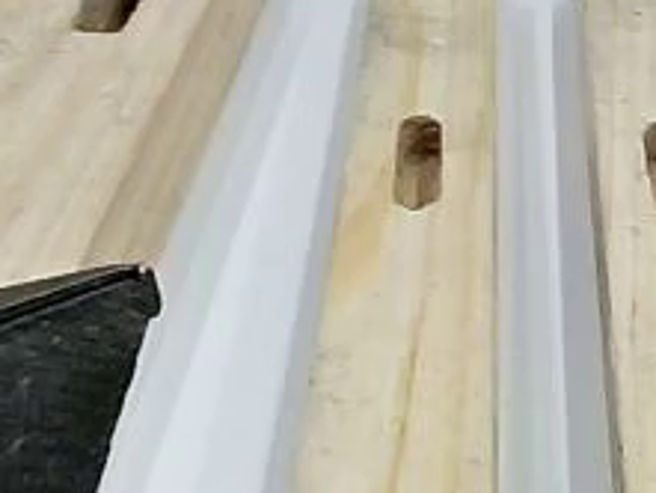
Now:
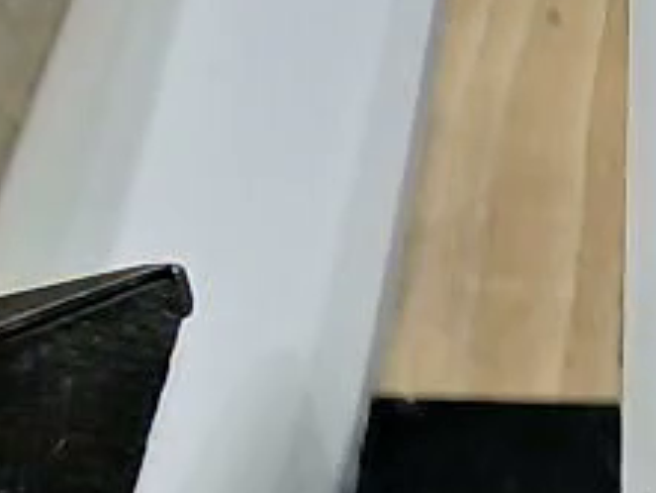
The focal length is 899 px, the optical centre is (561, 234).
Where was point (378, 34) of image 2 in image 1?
out of view
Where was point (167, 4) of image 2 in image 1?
out of view
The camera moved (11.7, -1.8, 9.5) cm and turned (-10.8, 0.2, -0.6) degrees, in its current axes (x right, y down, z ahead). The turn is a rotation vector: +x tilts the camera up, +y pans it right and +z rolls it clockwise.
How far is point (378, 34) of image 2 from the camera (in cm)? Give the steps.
Match in image 1: out of view, so can't triangulate
Depth ≈ 13.8 cm
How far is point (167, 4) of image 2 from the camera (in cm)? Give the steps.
Match in image 1: out of view, so can't triangulate
Depth ≈ 13.8 cm
